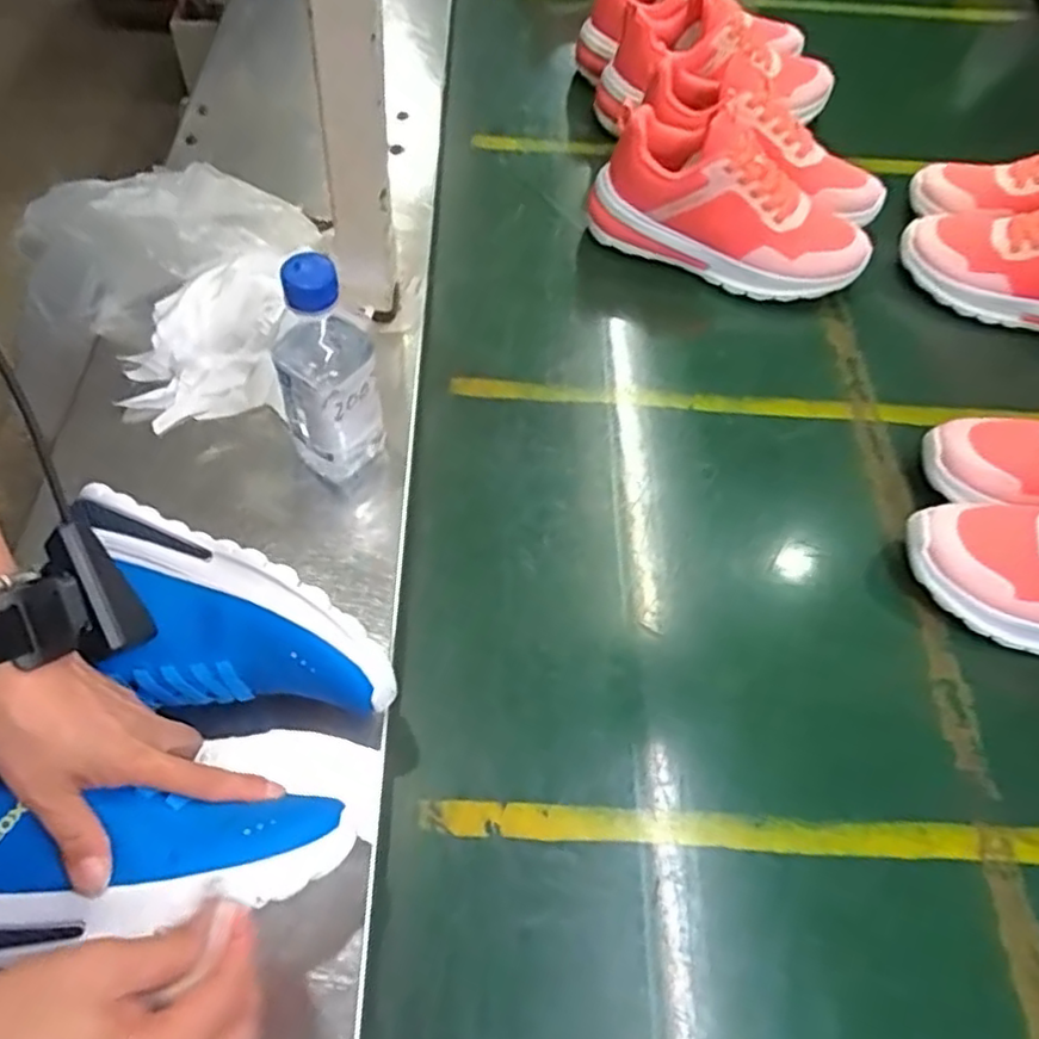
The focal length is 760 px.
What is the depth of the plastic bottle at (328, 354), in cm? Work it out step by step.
Opposite edges: (300, 251), (350, 482)
Physical size parallel to the image plane ≈ 15.9 cm
Size in pixels = √((350 − 300)² + (482 − 251)²) = 236 px
Distance from the camera = focal length × physical size / size in pixels = 760 × 15.9 / 236 = 51.2 cm
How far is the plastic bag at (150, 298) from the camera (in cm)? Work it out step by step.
Opposite edges: (17, 244), (321, 244)
Physical size parallel to the image plane ≈ 24.1 cm
Size in pixels = 321 − 17 = 304 px
Distance from the camera = focal length × physical size / size in pixels = 760 × 24.1 / 304 = 60.2 cm
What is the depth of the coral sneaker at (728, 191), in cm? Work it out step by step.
Opposite edges: (609, 156), (871, 255)
Physical size parallel to the image plane ≈ 25.5 cm
Size in pixels = √((871 − 609)² + (255 − 156)²) = 280 px
Distance from the camera = focal length × physical size / size in pixels = 760 × 25.5 / 280 = 69.2 cm
